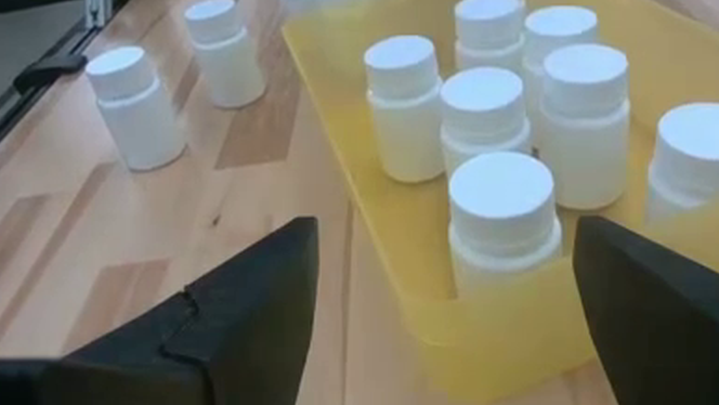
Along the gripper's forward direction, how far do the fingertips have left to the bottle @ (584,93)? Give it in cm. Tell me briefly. The bottle @ (584,93) is 14.8 cm ahead.
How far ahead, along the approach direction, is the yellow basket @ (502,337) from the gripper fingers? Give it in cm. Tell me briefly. Approx. 6.4 cm.
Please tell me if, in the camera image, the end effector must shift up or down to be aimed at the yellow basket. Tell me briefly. Down, in its own frame.
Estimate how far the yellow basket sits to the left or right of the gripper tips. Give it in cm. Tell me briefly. I'd say 2.5 cm to the right.
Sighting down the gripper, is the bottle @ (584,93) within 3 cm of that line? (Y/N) N
